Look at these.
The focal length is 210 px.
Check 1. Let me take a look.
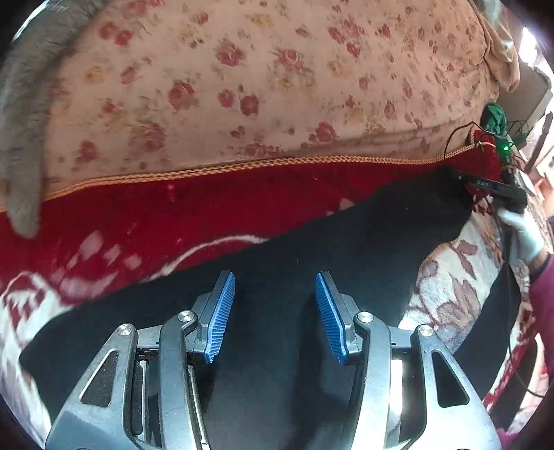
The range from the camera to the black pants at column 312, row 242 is 0.180 m.
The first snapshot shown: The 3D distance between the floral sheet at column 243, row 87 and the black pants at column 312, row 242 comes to 0.161 m.
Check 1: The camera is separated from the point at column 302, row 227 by 0.193 m.
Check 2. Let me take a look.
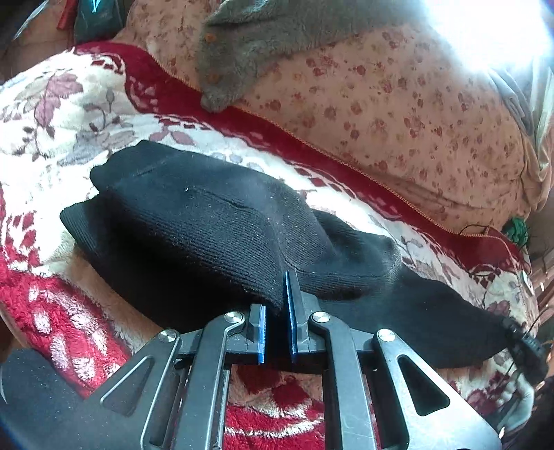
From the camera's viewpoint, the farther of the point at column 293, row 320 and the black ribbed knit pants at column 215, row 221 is the black ribbed knit pants at column 215, row 221.
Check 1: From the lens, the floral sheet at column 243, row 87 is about 0.173 m away.
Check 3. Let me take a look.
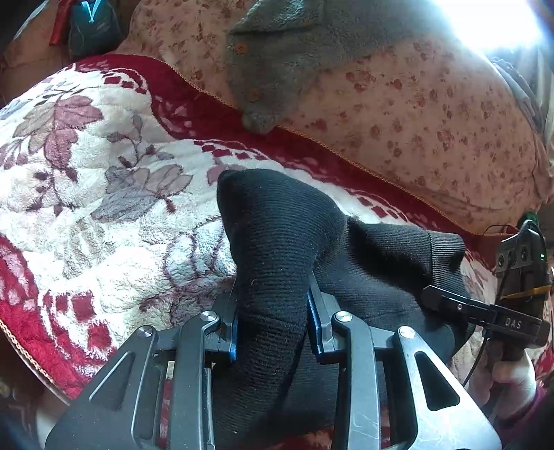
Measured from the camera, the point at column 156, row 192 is 0.211 m away.
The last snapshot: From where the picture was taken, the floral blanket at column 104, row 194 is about 0.198 m away.
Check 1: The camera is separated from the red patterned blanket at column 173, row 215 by 0.180 m.
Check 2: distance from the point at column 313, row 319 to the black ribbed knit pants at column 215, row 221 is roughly 0.065 m
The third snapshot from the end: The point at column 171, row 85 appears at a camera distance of 0.148 m.
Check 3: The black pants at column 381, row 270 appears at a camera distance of 0.156 m.
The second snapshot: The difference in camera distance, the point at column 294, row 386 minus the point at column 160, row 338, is 0.062 m.
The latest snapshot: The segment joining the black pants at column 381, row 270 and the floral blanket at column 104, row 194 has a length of 0.308 m.
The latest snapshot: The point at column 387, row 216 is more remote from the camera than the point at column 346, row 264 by 0.155 m.
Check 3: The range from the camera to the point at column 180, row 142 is 0.306 m.
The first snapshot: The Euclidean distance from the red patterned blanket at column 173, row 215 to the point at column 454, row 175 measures 0.466 m.
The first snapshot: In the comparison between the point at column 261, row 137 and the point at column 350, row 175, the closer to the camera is the point at column 261, row 137.
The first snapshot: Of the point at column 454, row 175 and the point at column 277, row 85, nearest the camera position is the point at column 277, row 85.
